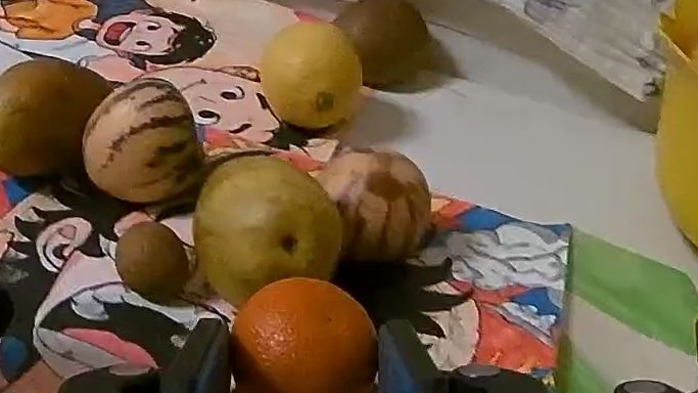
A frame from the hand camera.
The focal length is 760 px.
Say someone nudges the striped melon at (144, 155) straight toward the middle of the picture. Would it slide left or right?
A: left B: right

B

If a grasp were aimed at the exact centre of this view, on which side of the gripper would the striped melon be, left or right?
A: right B: left

B

If detections are sorted by top-left-origin y in descending order, which comes first, the striped melon or the kiwi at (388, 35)?
A: the striped melon B: the kiwi

A

